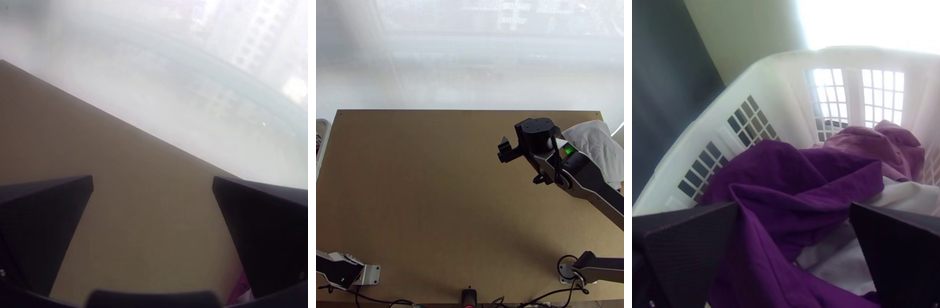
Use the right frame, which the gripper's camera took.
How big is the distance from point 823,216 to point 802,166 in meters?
0.080

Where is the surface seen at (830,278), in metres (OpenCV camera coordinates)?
(0.046, 0.132, 0.176)

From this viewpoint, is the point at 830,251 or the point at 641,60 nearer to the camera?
the point at 830,251

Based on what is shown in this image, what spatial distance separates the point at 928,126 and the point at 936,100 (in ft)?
0.174

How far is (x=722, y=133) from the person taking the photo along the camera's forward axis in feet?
1.097

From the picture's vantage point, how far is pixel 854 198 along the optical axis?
8.53 inches

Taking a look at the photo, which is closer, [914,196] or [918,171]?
[914,196]

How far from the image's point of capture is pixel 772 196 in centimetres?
19.3

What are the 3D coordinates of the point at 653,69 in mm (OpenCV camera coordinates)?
(-548, -347, 622)

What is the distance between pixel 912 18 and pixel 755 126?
1.595 feet

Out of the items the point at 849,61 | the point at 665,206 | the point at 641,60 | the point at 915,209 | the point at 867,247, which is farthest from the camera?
the point at 641,60

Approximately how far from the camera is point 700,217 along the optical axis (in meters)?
0.069

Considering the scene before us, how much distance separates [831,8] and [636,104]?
770 mm

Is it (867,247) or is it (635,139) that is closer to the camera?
(867,247)

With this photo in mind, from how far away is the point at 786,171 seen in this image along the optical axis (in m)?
0.271

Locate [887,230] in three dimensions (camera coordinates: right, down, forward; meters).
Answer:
(0.041, 0.031, 0.068)

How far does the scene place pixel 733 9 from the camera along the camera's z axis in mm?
565

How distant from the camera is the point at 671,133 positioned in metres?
0.771

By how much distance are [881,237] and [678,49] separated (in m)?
0.948

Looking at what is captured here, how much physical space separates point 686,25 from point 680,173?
0.790m

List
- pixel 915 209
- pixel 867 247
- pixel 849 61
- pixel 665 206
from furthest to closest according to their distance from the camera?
pixel 849 61 → pixel 665 206 → pixel 915 209 → pixel 867 247

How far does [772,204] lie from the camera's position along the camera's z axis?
195mm

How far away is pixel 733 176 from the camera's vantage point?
0.263 m
